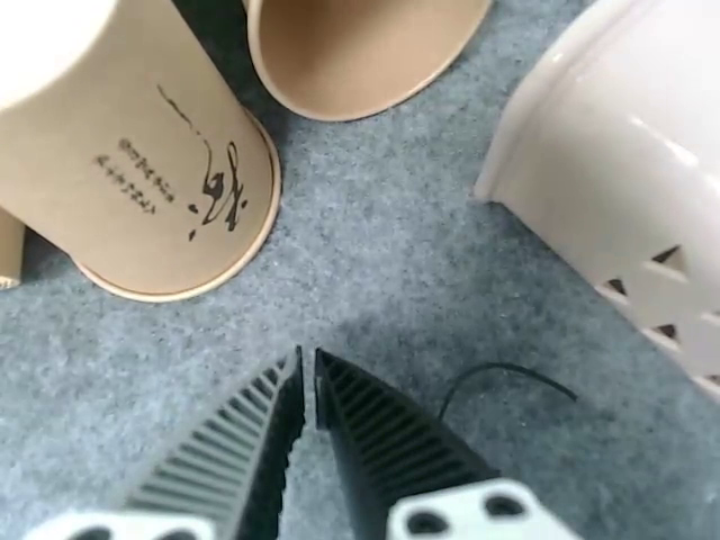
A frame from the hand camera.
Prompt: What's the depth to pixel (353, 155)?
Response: Around 0.173 m.

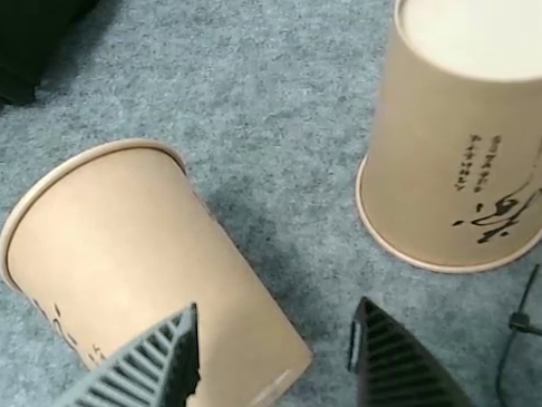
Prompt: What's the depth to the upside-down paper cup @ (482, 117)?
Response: Around 0.134 m.

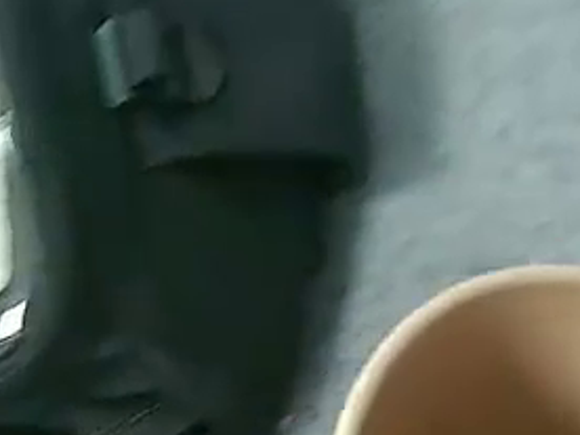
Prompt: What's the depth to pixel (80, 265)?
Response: Around 0.315 m.

